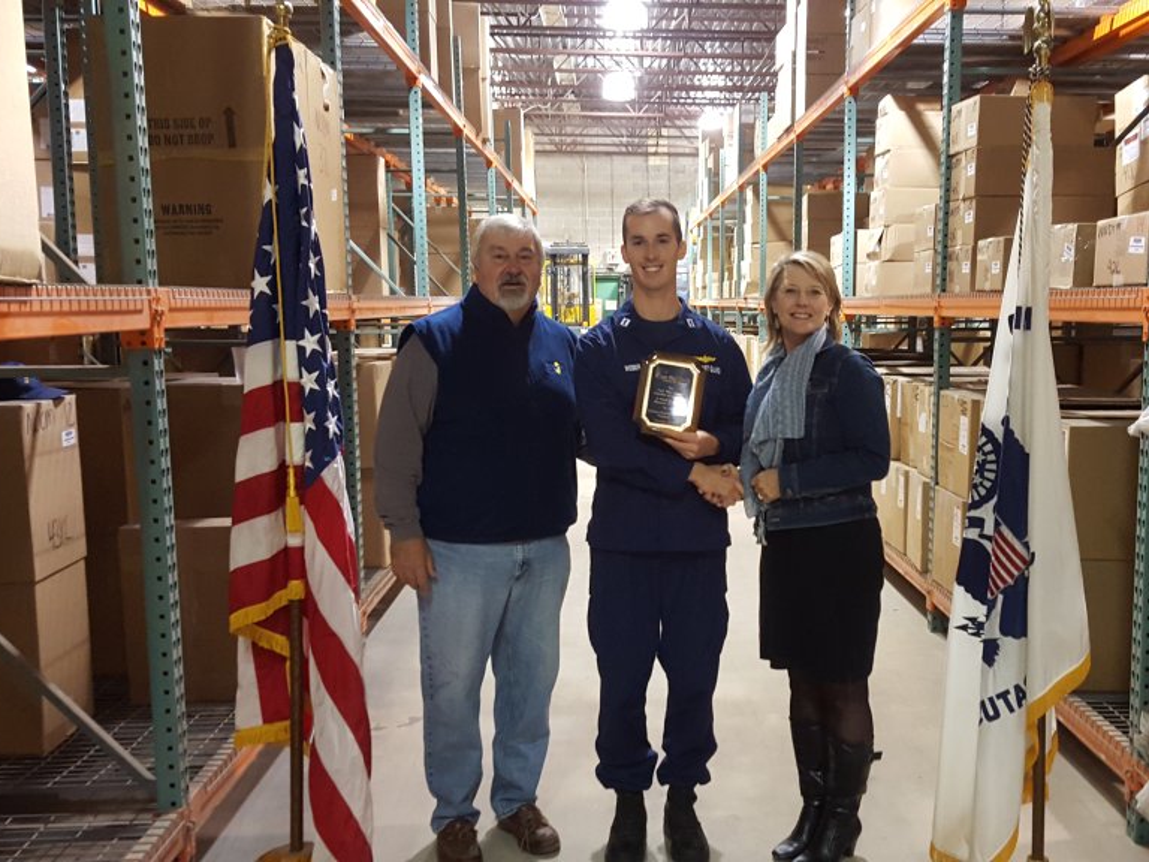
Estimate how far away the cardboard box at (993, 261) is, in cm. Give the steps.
Edge pixels: (995, 237), (988, 292)
Real size ~ 24.1 cm
Apparent size = sqrt((995 - 988)**2 + (292 - 237)**2) = 55 px
Focal length ~ 1000 px
Depth = focal length * real size / apparent size = 1000 * 24.1 / 55 = 438.2 cm
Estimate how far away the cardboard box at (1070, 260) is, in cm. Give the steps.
Edge pixels: (1073, 222), (1072, 288)
Real size ~ 24.7 cm
Apparent size = sqrt((1073 - 1072)**2 + (288 - 222)**2) = 66 px
Depth = focal length * real size / apparent size = 1000 * 24.7 / 66 = 374.2 cm
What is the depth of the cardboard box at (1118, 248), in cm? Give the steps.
Edge pixels: (1121, 215), (1120, 286)
Real size ~ 23.8 cm
Apparent size = sqrt((1121 - 1120)**2 + (286 - 215)**2) = 71 px
Depth = focal length * real size / apparent size = 1000 * 23.8 / 71 = 335.2 cm
